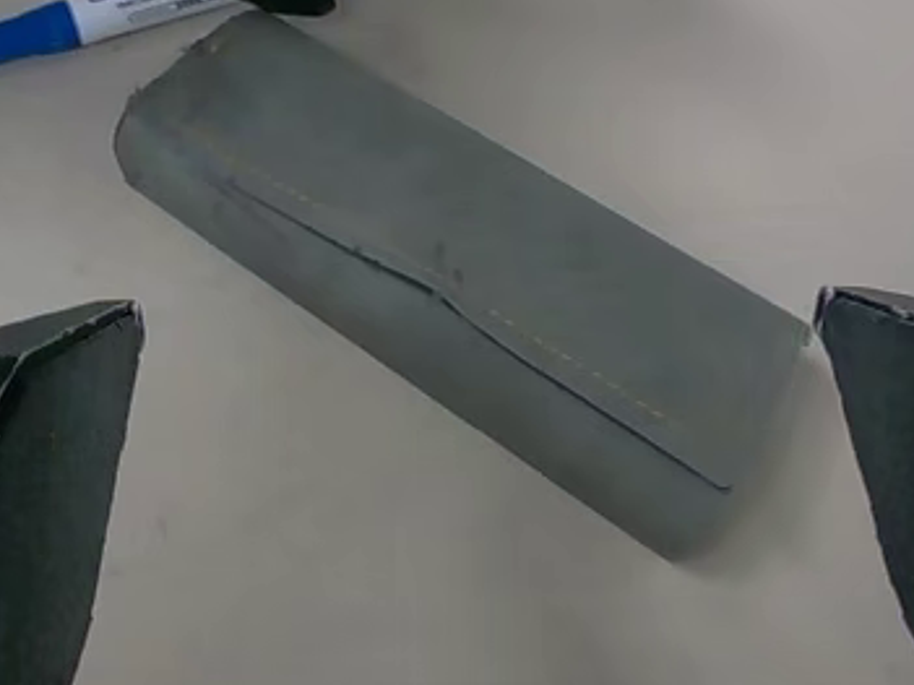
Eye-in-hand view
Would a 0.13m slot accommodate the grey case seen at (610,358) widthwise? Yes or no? yes
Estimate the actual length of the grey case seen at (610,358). 15.8cm, roughly.
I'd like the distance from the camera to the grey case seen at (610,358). Around 21.1cm.
